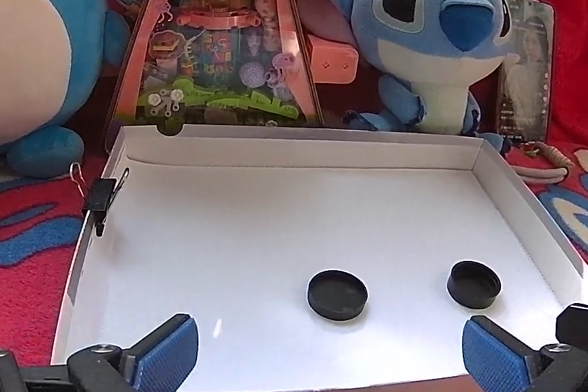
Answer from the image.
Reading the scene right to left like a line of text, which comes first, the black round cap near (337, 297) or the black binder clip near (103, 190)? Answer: the black round cap
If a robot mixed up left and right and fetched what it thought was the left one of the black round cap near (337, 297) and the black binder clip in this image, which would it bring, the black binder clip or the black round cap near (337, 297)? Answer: the black round cap
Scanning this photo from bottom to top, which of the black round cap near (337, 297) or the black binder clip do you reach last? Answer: the black binder clip
